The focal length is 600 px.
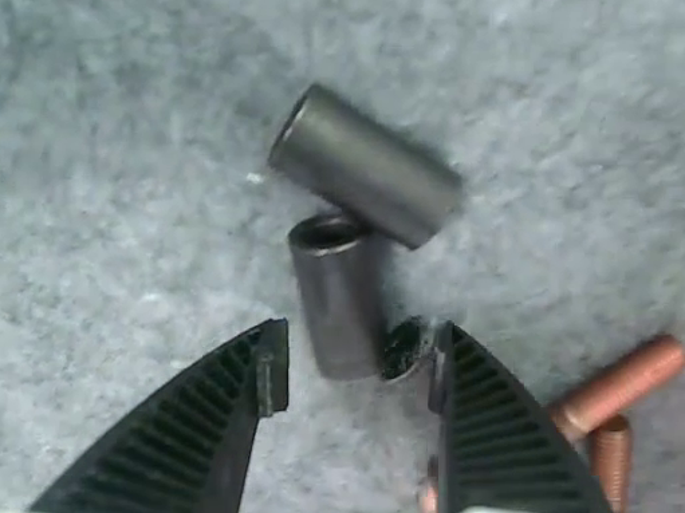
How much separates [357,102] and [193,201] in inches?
1.62

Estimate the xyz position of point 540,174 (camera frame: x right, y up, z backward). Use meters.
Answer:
(0.041, 0.017, -0.125)

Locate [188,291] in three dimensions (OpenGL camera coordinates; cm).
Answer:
(-3.6, -0.8, -14.1)

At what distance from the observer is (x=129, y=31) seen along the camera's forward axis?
0.372 feet

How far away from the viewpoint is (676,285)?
0.451ft

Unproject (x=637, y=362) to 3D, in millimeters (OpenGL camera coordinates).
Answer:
(68, -24, -142)

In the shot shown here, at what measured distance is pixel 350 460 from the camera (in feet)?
0.543

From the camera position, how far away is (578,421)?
146mm

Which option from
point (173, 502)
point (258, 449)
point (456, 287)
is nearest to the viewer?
point (173, 502)

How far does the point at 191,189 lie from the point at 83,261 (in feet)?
0.106

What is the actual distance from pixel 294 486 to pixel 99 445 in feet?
0.298

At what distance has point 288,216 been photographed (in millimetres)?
131

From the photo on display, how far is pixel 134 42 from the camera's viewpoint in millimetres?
114

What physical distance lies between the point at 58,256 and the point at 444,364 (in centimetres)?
8.9

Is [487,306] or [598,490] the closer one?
[598,490]

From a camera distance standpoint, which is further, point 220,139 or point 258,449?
point 258,449

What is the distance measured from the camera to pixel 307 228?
4.87 inches

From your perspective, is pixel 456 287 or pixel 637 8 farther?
pixel 456 287

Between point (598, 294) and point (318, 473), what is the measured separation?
0.288 ft

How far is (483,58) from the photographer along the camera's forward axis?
0.114m

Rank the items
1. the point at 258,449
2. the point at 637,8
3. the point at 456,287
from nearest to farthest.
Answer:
the point at 637,8, the point at 456,287, the point at 258,449

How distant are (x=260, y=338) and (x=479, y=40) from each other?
0.232 feet

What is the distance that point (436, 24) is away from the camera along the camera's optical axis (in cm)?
11.1
